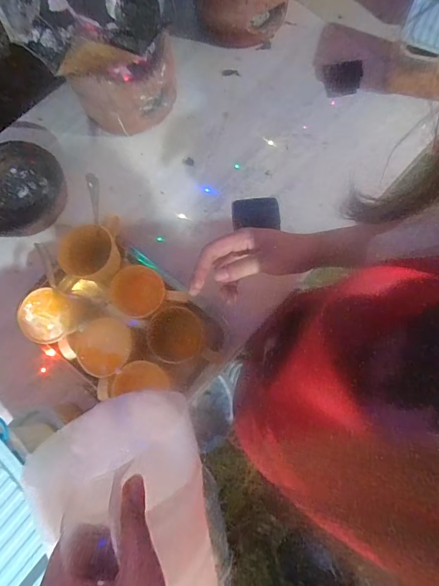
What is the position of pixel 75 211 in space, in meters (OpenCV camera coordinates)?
(-0.261, -0.155, 0.637)

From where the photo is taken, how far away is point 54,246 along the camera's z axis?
632 mm

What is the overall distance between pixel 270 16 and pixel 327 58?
0.467 ft

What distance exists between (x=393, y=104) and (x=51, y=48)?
1.952 feet

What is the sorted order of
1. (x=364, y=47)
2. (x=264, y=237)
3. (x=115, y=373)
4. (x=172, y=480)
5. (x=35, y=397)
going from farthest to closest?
(x=364, y=47) → (x=35, y=397) → (x=115, y=373) → (x=264, y=237) → (x=172, y=480)

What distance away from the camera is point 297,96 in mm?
665

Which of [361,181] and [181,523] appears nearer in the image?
[181,523]

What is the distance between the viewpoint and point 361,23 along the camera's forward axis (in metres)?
0.675

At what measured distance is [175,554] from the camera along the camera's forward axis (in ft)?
0.965

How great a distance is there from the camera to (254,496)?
50.57 inches

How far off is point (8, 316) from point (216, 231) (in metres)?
0.378

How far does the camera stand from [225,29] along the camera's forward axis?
620mm

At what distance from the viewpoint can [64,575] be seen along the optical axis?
0.727ft

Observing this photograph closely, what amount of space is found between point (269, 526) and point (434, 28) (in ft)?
4.473

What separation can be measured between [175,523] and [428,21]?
0.788 meters

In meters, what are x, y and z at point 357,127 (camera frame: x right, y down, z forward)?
(0.261, -0.318, 0.643)

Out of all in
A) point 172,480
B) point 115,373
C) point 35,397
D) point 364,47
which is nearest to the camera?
point 172,480

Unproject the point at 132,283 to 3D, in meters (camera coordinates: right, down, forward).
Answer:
(-0.131, -0.022, 0.548)

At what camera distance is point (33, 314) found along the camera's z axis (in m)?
0.524

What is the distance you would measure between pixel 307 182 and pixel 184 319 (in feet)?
1.093

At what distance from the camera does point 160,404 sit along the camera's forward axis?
0.380 m

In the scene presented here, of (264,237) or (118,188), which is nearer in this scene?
(264,237)
